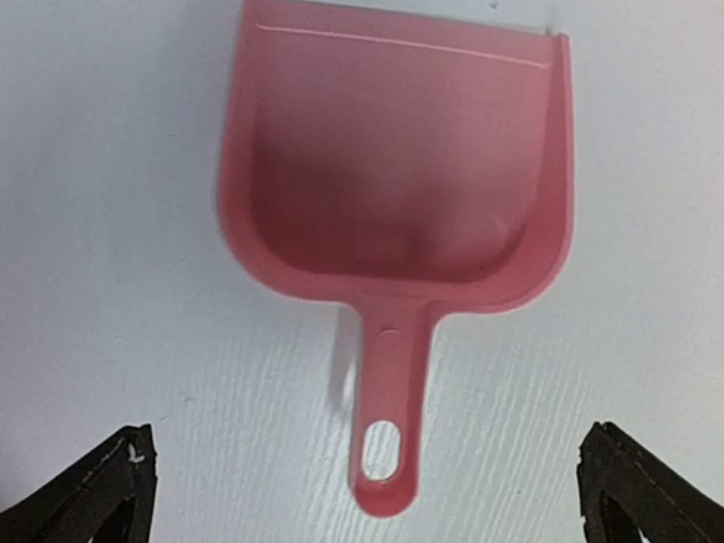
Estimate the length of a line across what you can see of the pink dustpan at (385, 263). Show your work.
Actual span ≈ 13.8 cm
Edges: (228, 242), (546, 286)
Span in pixels = √((546 − 228)² + (286 − 242)²) = 321 px
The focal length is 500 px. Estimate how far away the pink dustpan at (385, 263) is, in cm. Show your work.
Distance = focal length × actual span ÷ span in pixels = 500 × 13.8 ÷ 321 = 21.5 cm
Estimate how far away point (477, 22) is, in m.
0.208
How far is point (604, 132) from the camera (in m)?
0.214
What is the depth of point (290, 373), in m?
0.199
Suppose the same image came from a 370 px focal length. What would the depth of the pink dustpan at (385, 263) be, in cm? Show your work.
Distance = focal length × actual span ÷ span in pixels = 370 × 13.8 ÷ 321 = 15.9 cm
